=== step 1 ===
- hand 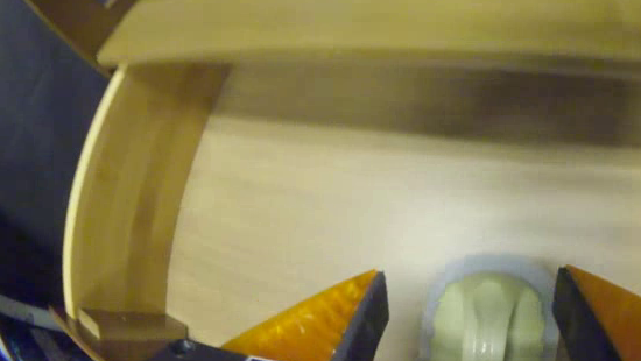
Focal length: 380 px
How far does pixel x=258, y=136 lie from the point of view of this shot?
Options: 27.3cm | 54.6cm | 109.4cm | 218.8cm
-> 27.3cm
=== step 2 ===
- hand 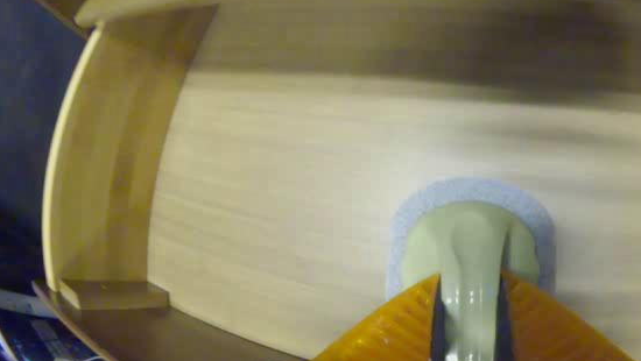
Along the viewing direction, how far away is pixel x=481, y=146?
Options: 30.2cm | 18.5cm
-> 18.5cm
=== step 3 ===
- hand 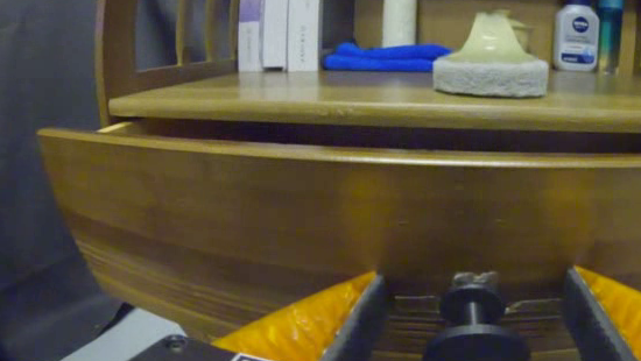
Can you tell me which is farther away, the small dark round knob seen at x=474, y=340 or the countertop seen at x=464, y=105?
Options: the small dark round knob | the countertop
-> the countertop
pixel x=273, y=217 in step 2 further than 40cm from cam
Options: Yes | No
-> No
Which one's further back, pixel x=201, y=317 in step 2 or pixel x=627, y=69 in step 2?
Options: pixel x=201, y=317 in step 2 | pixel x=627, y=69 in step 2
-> pixel x=201, y=317 in step 2
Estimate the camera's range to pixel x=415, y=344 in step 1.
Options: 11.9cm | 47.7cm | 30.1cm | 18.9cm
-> 18.9cm
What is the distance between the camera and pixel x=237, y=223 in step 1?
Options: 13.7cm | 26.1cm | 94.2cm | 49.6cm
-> 26.1cm
